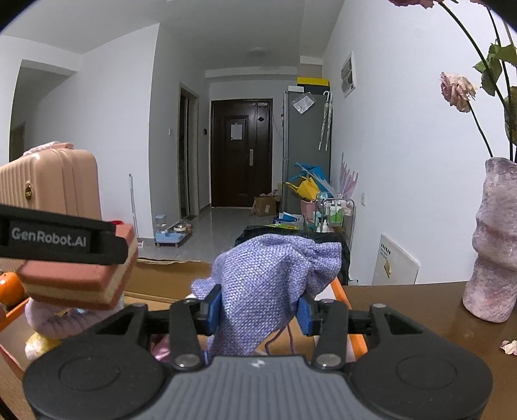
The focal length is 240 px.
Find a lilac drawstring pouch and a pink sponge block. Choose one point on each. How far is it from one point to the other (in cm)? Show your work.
Lilac drawstring pouch: at (262, 276), depth: about 11.8 cm
Pink sponge block: at (67, 285), depth: about 12.0 cm
Gap across the image: about 13.1 cm
Depth gap = 12.0 - 11.8 = 0.2 cm
Distance = sqrt(gap across the image^2 + depth gap^2) = sqrt(13.1^2 + 0.2^2) = 13.1 cm
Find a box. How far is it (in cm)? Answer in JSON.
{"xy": [264, 206], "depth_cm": 401.1}
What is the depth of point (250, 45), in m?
2.733
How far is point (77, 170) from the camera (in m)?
0.296
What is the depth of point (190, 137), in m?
3.545
